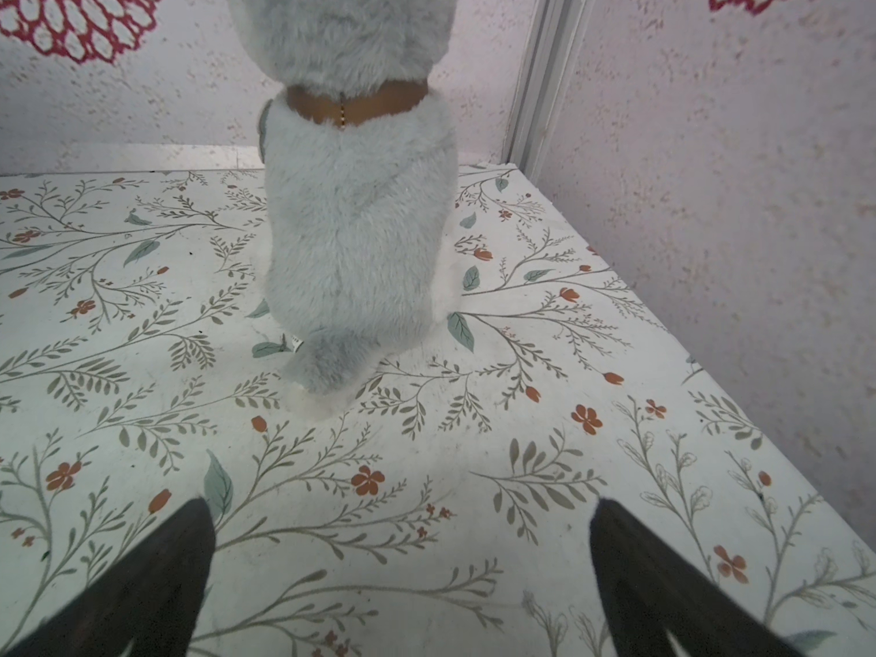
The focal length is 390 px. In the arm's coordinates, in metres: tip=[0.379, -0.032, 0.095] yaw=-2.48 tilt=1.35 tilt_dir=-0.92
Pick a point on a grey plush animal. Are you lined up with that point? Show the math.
Grey plush animal: at (357, 235)
Where the gripper would land if it went straight down: (394, 626)
Gap right in the picture ≈ -0.024 m
Gap up in the picture ≈ 0.124 m
Picture right, in the arm's axes = (cos(yaw), sin(yaw)) = (cos(-2.48), sin(-2.48)) = (-0.789, -0.614)
Picture up, in the arm's axes = (-sin(yaw), cos(yaw)) = (0.614, -0.789)
Move = gap right · picture right + gap up · picture up = -0.024 · (-0.789, -0.614) + 0.124 · (0.614, -0.789) = (0.095, -0.083) m
New position = tip + move = (0.379, -0.032) + (0.095, -0.083) = (0.474, -0.115) m
Distance to move = √(0.095² + (-0.083)²) = 0.126 m
Lined up (within 0.02 m)? 0.126 ≥ 0.02, so no
